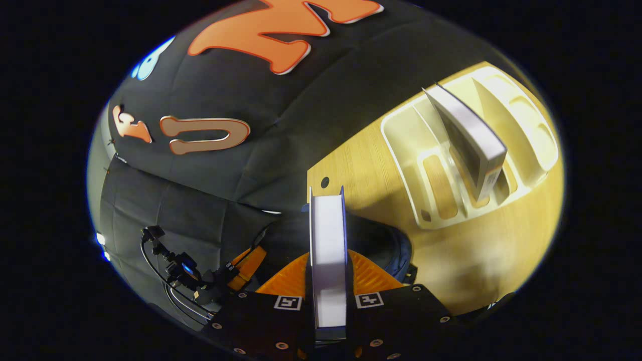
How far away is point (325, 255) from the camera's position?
0.127 m

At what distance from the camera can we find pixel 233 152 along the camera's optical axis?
56.4cm

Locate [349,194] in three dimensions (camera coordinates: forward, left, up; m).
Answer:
(0.563, -0.098, -0.044)

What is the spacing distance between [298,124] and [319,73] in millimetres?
213

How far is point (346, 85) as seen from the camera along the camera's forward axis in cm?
36.9

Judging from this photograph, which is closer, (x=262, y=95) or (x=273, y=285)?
(x=273, y=285)

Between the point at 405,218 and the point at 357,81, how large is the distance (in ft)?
1.443

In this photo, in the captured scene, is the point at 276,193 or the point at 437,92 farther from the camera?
the point at 276,193

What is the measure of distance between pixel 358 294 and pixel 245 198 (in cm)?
88.6

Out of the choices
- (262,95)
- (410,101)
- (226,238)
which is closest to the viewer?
(262,95)

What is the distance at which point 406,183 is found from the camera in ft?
0.825

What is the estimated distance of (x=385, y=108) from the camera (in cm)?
47.6

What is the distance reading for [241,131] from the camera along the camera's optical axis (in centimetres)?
44.4

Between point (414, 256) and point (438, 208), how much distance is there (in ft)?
0.481

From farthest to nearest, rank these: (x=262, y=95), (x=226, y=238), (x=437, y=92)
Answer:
(x=226, y=238), (x=262, y=95), (x=437, y=92)

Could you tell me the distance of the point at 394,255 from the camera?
0.990 feet

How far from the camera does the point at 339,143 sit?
0.648 m

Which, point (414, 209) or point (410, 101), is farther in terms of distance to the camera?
point (410, 101)

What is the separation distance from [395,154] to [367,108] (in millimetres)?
291

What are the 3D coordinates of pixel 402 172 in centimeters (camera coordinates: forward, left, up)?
(26.0, -14.2, 2.2)

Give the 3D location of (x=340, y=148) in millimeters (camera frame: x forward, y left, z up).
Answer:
(674, -81, 171)

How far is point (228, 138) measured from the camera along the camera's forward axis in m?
0.465

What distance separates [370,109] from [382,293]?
55.9 cm
